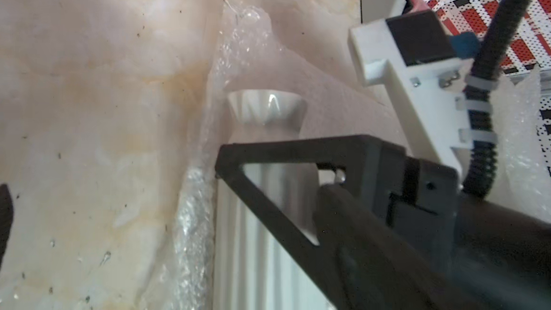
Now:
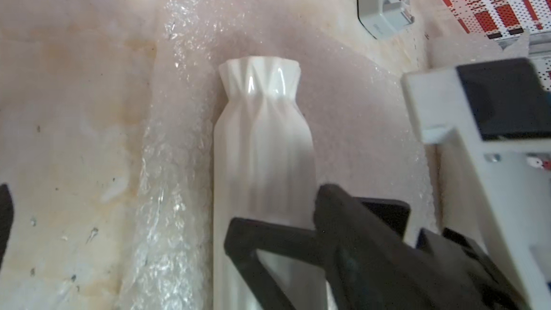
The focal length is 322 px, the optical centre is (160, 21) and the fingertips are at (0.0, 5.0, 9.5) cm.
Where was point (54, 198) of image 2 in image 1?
[71, 221]
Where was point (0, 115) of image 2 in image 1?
[26, 142]
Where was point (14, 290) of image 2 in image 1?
[34, 305]
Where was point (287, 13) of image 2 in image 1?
[292, 48]
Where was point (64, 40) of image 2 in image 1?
[83, 74]
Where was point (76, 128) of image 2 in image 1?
[92, 156]
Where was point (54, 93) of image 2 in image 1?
[73, 123]
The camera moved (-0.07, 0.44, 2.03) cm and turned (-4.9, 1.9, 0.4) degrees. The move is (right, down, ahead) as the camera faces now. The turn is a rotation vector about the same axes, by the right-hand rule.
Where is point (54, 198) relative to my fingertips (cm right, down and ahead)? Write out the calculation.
Same point in image 1: (71, 221)
Lens distortion: small
Corrected for the turn = (71, 221) rotated by (4.9, -1.9, -0.4) degrees = (65, 187)
Parallax in x = 65 - 54 = 11 px
Pixels from centre = 65 - 160 = -95 px
Depth = (focal length * move right - pixels from centre * move ahead) / parallax = (322 * (-0.07) - (-95) * 2.03) / 11 = (-22.54 - (-192.85)) / 11 = 170.31 / 11 = 15.5 cm
Right of the camera: about -5.2 cm
Down from the camera: about 8.0 cm
From the fingertips = (right, down, depth) - fingertips = (-5.2, 8.0, 15.5) - (0.0, 5.0, 9.5) = (-5.2, 3.0, 6.0) cm
Would the fingertips close on that exact spot? no
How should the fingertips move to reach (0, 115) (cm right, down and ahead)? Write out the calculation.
Same point in image 1: (26, 142)
Lens distortion: small
Corrected for the turn = (26, 142) rotated by (4.9, -1.9, -0.4) degrees = (18, 114)
Parallax in x = 18 - 0 = 18 px
Pixels from centre = 18 - 160 = -142 px
Depth = (focal length * move right - pixels from centre * move ahead) / parallax = (322 * (-0.07) - (-142) * 2.03) / 18 = (-22.54 - (-288.26)) / 18 = 265.72 / 18 = 14.8 cm
Right of the camera: about -7.4 cm
Down from the camera: about 4.1 cm
From the fingertips = (right, down, depth) - fingertips = (-7.4, 4.1, 14.8) - (0.0, 5.0, 9.5) = (-7.4, -0.9, 5.3) cm
Would the fingertips close on that exact spot? no
